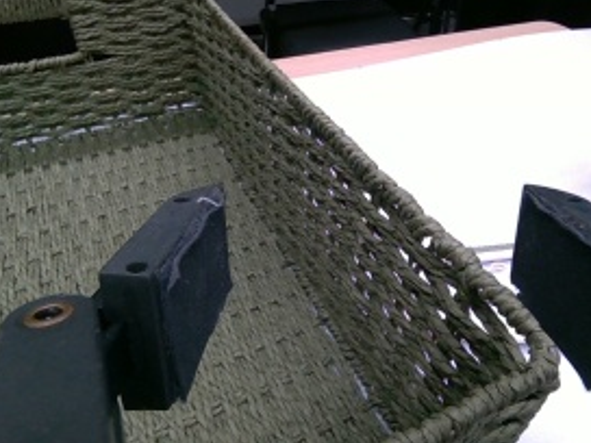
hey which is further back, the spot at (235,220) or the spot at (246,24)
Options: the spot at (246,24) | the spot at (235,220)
the spot at (246,24)
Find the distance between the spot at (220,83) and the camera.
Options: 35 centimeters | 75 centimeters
35 centimeters
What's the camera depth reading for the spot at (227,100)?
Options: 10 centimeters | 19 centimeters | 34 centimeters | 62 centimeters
34 centimeters
